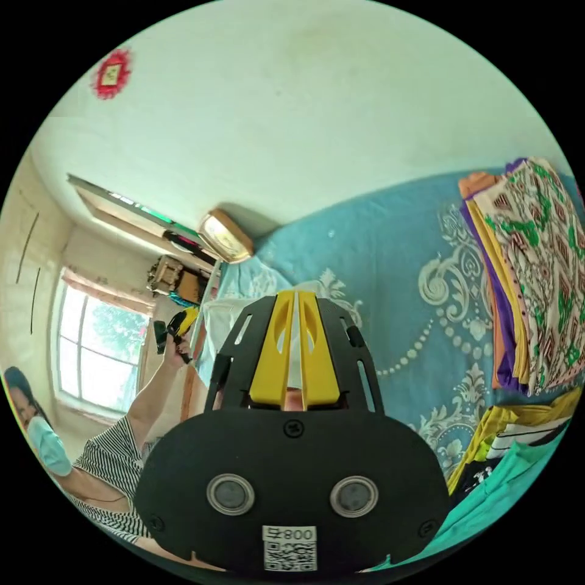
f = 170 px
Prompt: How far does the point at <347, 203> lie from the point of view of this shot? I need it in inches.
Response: about 22.8 in

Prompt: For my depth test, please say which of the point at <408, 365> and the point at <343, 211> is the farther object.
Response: the point at <343, 211>

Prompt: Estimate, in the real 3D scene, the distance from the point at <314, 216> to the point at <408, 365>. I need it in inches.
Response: about 26.3 in

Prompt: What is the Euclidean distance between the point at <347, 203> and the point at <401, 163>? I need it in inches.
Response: about 10.1 in

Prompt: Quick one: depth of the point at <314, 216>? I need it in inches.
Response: about 27.8 in

